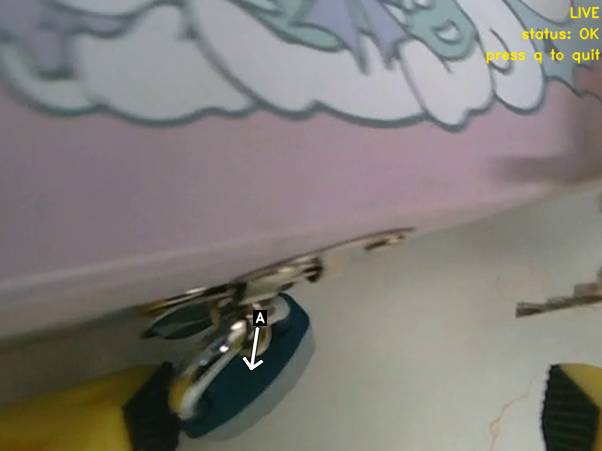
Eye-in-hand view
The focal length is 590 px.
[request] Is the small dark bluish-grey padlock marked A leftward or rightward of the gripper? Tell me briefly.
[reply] Left, that's it.
